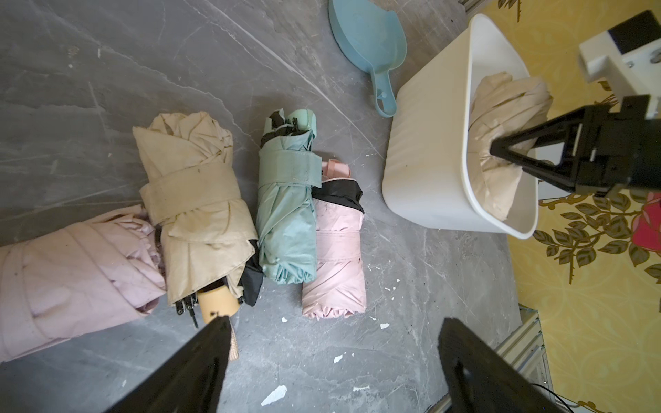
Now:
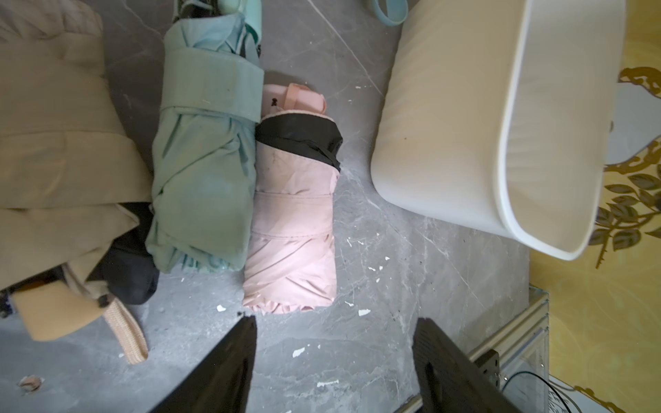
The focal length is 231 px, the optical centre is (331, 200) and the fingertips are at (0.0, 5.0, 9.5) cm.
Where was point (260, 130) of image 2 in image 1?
[314, 191]
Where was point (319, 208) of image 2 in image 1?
[354, 239]
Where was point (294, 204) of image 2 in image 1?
[339, 237]
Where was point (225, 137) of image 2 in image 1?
[305, 198]
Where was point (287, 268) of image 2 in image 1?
[336, 282]
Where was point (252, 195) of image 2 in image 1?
[315, 232]
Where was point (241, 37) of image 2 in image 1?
[310, 141]
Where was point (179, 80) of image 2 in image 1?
[279, 167]
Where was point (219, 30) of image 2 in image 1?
[301, 140]
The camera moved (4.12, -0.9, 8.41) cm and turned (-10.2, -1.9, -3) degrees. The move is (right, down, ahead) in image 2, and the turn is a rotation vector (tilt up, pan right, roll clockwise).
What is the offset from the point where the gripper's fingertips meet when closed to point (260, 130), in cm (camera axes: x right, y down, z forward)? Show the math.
Match in image 1: (314, 191)
Lens distortion: small
With the camera's turn undone = (314, 191) rotated by (10.2, 1.9, 3) degrees = (323, 148)
Disparity in x = 323 - 260 = 63 px
Pixels from centre = 323 - 331 = -8 px
Depth = (focal length * move right - pixels from centre * move ahead) / disparity = (231 * 4.12 - (-8) * 8.41) / 63 = (951.72 - (-67.28)) / 63 = 1019 / 63 = 16.2 cm
Right of the camera ~ -5.0 cm
Down from the camera ~ -4.6 cm
From the fingertips = (right, down, depth) - fingertips = (-5.0, -4.6, 16.2) - (0.0, 5.0, 9.5) = (-5.0, -9.6, 6.7) cm
Would closing now pinch that exact spot? no
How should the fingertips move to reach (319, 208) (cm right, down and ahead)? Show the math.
Match in image 1: (354, 239)
Lens distortion: small
With the camera's turn undone = (354, 239) rotated by (10.2, 1.9, 3) degrees = (360, 199)
Disparity in x = 360 - 319 = 41 px
Pixels from centre = 360 - 331 = 29 px
Depth = (focal length * move right - pixels from centre * move ahead) / disparity = (231 * 4.12 - 29 * 8.41) / 41 = (951.72 - 243.89) / 41 = 707.83 / 41 = 17.3 cm
Right of the camera = (x - centre x) * depth / focal length = (319 - 331) * 17.3 / 231 = -0.9 cm
Down from the camera = (y - centre y) * depth / focal length = (208 - 200) * 17.3 / 231 = 0.6 cm
From the fingertips = (right, down, depth) - fingertips = (-0.9, 0.6, 17.3) - (0.0, 5.0, 9.5) = (-0.9, -4.4, 7.8) cm
Would closing now pinch that exact spot? no
